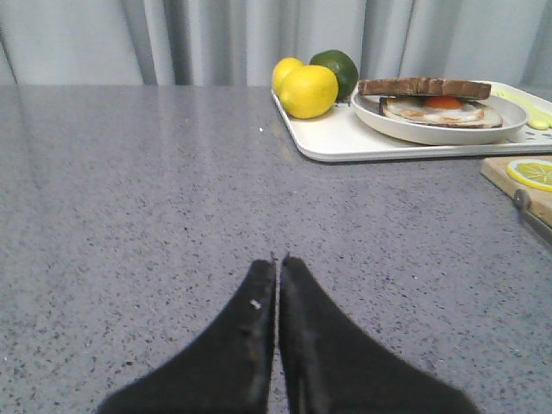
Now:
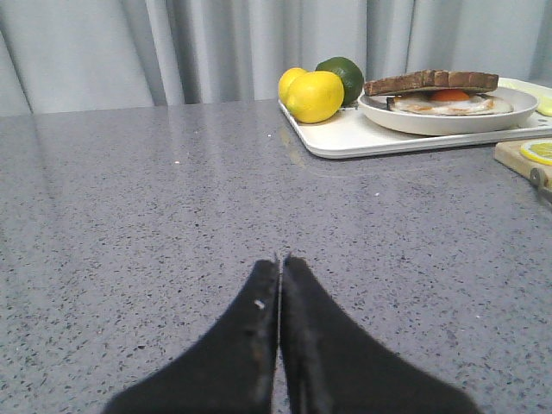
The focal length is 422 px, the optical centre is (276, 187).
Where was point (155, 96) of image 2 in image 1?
[145, 73]
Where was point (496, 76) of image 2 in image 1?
[489, 85]
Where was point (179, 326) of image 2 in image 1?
[167, 342]
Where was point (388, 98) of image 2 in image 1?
[381, 99]
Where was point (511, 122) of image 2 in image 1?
[500, 136]
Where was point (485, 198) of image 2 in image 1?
[469, 217]
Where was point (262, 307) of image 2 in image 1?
on the gripper
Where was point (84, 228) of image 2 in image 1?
[71, 225]
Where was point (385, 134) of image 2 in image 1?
[377, 138]
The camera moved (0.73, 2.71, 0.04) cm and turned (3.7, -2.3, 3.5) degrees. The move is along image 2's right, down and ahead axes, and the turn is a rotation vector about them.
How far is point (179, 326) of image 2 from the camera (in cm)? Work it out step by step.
In image 1: (167, 342)
Lens distortion: small
With the camera's turn undone = (167, 342) rotated by (-3.7, 2.3, -3.5) degrees = (193, 378)
Parallax in y = 378 - 326 = 52 px
Pixels from centre = 378 - 187 = 191 px
Depth = (focal length * move down - pixels from centre * move ahead) / parallax = (422 * 2.71 - 191 * 0.04) / 52 = (1143.62 - 7.64) / 52 = 1135.98 / 52 = 21.8 cm
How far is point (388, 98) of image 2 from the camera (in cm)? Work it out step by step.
In image 1: (381, 99)
Lens distortion: small
With the camera's turn undone = (381, 99) rotated by (-3.7, 2.3, -3.5) degrees = (393, 120)
Parallax in y = 120 - 98 = 22 px
Pixels from centre = 120 - 187 = -67 px
Depth = (focal length * move down - pixels from centre * move ahead) / parallax = (422 * 2.71 - (-67) * 0.04) / 22 = (1143.62 - (-2.68)) / 22 = 1146.3 / 22 = 52.1 cm
